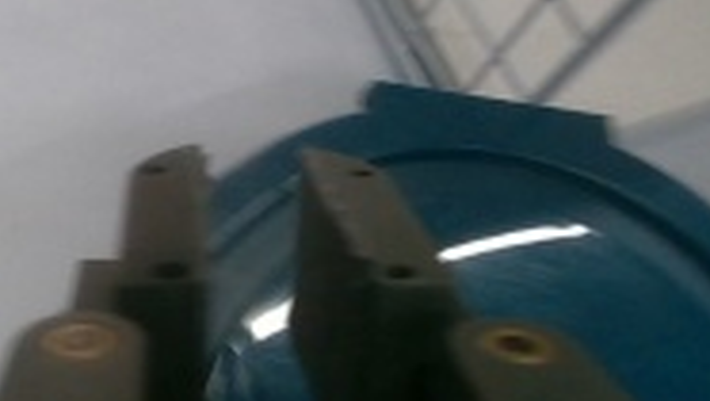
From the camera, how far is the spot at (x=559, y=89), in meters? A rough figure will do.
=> 0.25
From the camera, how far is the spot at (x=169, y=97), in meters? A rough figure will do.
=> 0.23
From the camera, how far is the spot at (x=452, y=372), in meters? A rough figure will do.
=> 0.08
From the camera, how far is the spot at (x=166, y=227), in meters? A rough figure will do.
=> 0.09
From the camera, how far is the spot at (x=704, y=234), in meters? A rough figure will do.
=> 0.18
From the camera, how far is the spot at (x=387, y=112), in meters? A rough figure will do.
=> 0.17
